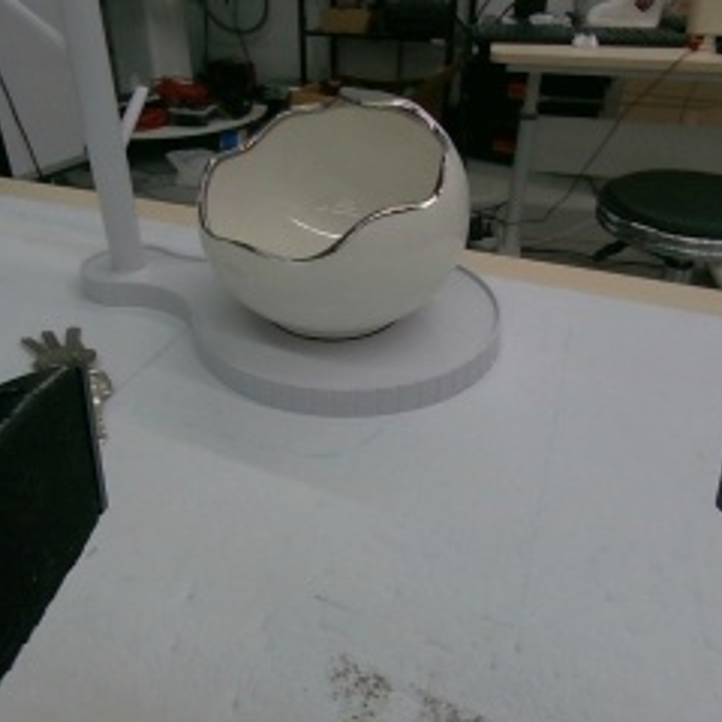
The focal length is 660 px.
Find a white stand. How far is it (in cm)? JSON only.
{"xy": [389, 371], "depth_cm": 30.7}
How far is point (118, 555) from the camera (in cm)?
23.6
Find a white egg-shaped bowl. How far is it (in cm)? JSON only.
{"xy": [332, 203], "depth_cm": 37.7}
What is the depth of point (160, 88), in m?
2.987
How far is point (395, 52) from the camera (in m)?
2.978
